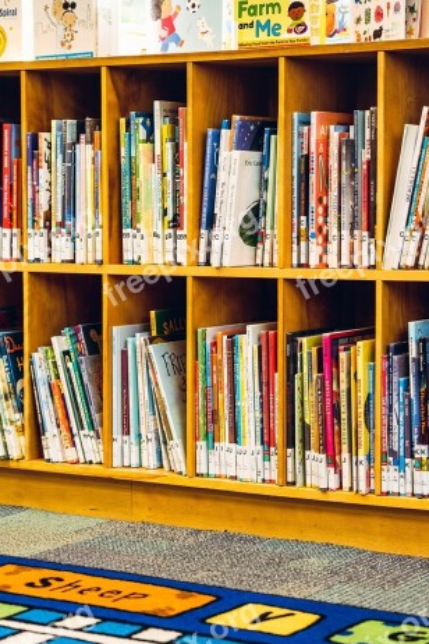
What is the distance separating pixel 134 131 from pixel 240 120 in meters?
0.29

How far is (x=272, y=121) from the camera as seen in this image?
3257 mm

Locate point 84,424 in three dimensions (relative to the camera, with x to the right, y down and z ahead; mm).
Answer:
(-338, 266, 3414)

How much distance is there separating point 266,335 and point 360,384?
0.27 metres

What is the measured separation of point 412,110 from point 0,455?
1415 mm

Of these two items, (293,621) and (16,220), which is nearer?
(293,621)

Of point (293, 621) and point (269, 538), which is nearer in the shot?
point (293, 621)

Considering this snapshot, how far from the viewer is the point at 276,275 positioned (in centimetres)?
311

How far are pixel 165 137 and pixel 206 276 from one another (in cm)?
36

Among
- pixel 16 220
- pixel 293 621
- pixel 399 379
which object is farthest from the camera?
pixel 16 220

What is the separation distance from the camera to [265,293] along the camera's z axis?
11.6 ft

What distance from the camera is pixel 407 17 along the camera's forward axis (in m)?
3.01

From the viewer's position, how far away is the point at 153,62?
10.6 ft

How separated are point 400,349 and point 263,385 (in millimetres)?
353

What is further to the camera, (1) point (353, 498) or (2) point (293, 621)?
(1) point (353, 498)

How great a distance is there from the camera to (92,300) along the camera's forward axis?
369 cm

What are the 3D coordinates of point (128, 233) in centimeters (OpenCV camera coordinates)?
(-22, -22, 333)

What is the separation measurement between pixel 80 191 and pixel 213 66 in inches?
18.8

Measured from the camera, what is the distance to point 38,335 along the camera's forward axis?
11.5ft

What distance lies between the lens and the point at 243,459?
3184mm

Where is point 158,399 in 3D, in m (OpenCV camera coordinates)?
(-0.14, 0.19, 3.30)

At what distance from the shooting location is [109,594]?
2.67 meters

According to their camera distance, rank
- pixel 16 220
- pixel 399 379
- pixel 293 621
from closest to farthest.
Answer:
pixel 293 621, pixel 399 379, pixel 16 220
